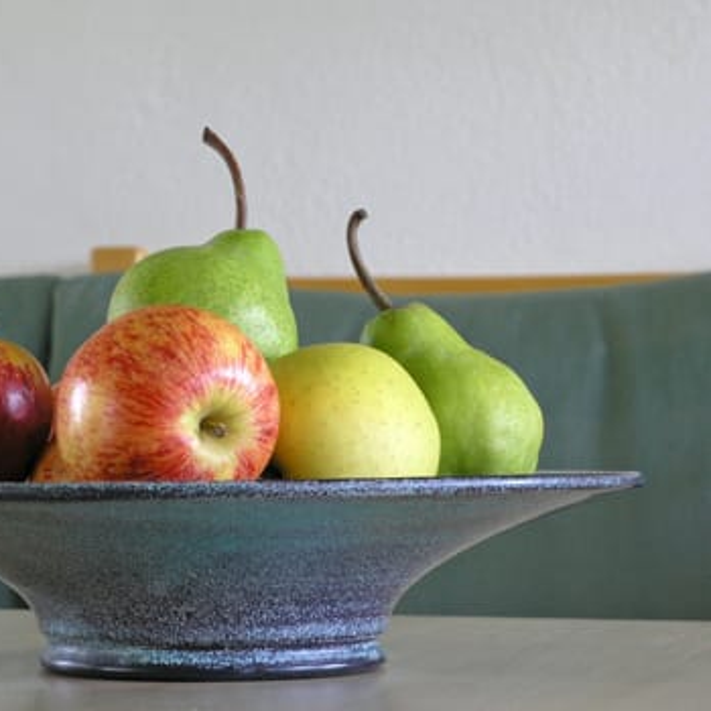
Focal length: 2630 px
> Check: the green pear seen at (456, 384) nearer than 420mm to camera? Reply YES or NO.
NO
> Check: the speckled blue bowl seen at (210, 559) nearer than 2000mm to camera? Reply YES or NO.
YES
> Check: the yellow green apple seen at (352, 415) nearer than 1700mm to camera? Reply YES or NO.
YES
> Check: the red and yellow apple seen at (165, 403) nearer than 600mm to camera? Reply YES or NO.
NO
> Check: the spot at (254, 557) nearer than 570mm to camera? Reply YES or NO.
NO
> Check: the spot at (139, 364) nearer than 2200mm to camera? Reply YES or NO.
YES
